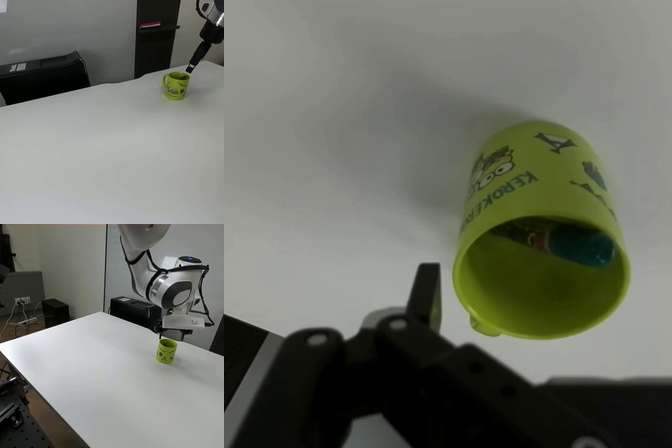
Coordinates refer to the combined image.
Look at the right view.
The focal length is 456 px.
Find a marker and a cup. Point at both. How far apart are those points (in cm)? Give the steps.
Marker: at (580, 245), depth ≈ 19.8 cm
Cup: at (543, 181), depth ≈ 21.3 cm
Gap across the image ≈ 3.3 cm
Depth gap = 21.3 − 19.8 = 1.5 cm
Straight-line distance = √(gap across the image² + depth gap²) = √(3.3² + 1.5²) = 3.6 cm
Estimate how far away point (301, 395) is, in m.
0.09
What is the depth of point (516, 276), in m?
0.27
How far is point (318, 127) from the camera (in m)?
0.28
